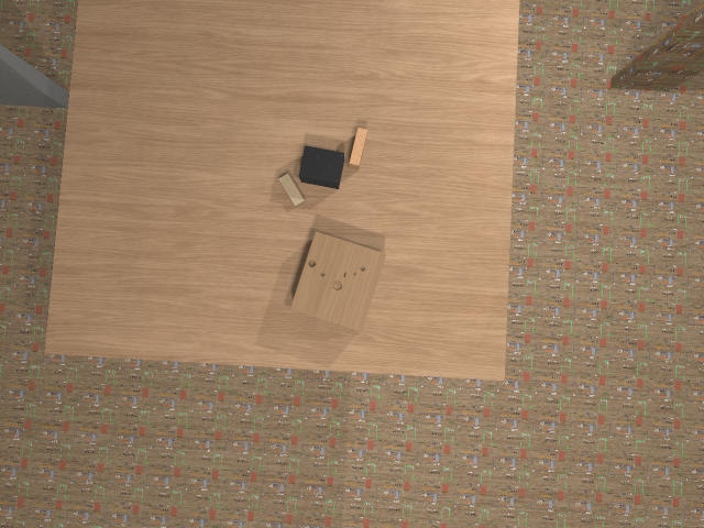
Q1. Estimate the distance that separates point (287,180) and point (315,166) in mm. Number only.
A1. 88

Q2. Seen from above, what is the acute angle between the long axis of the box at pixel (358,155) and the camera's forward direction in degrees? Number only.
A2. 13

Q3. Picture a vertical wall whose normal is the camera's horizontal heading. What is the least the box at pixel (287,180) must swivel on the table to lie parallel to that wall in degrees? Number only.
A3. 59

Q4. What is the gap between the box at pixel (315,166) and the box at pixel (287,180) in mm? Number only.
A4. 17

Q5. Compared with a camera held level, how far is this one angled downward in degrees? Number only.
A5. 87

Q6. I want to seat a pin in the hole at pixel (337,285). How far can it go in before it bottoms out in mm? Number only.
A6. 7

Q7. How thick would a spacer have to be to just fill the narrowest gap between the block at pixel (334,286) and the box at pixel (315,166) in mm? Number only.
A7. 123

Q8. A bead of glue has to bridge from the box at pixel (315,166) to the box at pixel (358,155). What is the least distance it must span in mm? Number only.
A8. 16

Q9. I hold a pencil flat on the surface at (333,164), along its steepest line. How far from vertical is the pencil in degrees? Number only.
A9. 90

